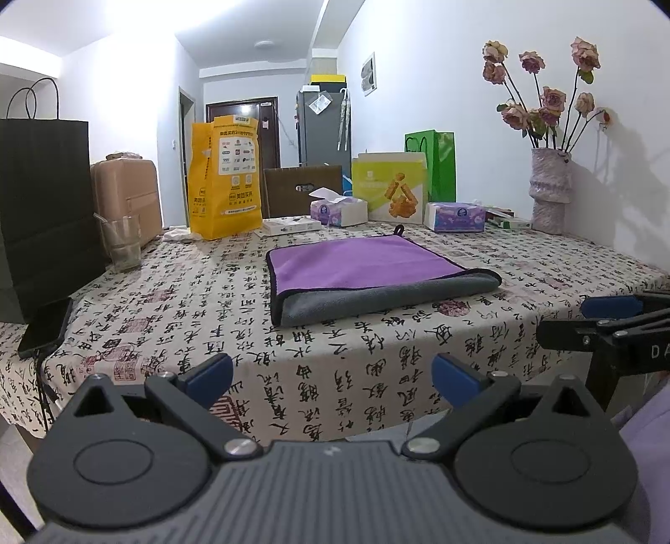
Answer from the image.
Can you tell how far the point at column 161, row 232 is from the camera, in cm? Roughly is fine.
83

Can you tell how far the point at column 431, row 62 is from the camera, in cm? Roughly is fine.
134

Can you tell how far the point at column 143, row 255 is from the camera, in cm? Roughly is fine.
64

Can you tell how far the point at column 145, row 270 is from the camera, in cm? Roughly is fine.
52

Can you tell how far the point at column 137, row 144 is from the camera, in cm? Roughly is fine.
238

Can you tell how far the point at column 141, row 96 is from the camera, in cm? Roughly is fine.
224

